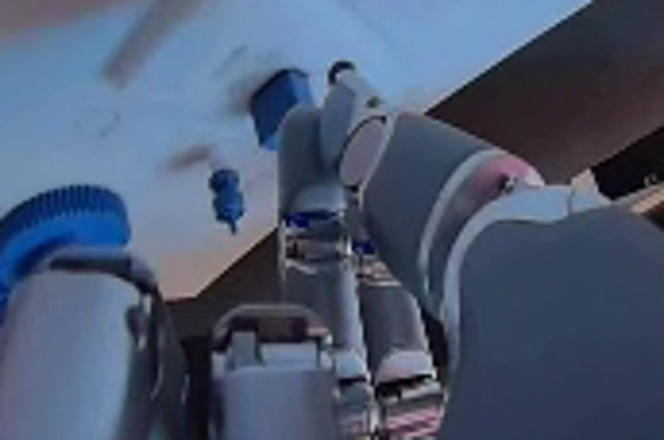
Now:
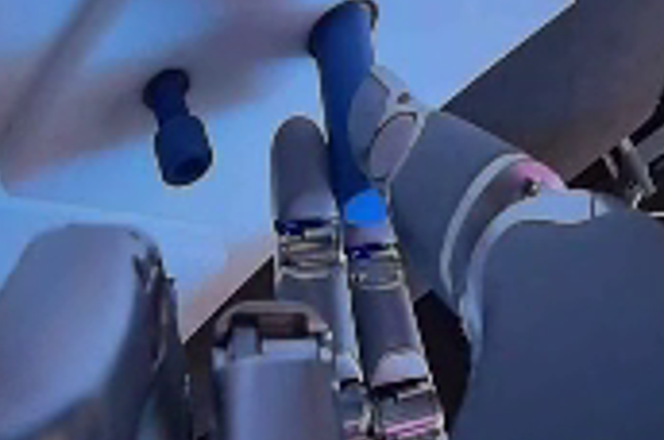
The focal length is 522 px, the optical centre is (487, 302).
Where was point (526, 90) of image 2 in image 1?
[647, 17]
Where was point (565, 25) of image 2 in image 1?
out of view
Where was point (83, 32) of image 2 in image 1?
out of view
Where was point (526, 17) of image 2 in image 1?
out of view
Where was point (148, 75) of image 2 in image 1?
out of view
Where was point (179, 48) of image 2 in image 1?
out of view
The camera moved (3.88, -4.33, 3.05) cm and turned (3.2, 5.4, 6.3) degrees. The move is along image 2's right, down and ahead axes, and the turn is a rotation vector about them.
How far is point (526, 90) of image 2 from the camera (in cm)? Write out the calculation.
Match in image 1: (647, 17)
Lens distortion: too large to triangulate
Depth ≈ 29.5 cm
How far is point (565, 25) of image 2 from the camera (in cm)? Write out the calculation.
Match in image 1: out of view, so can't triangulate
Depth ≈ 25.1 cm
